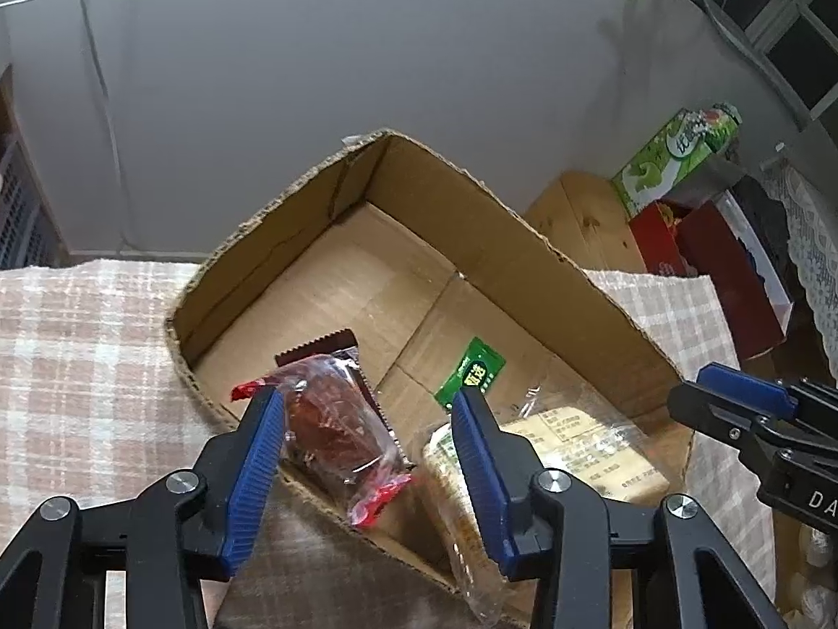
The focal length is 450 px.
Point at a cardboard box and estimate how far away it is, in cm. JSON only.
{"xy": [386, 243], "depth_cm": 26.7}
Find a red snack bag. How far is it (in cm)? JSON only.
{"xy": [342, 439], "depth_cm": 15.4}
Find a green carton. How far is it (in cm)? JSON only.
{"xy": [692, 135], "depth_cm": 64.0}
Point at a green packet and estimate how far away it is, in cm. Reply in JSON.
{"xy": [479, 368], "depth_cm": 24.7}
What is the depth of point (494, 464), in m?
0.082
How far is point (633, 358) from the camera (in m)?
0.237
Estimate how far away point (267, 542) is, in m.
0.178
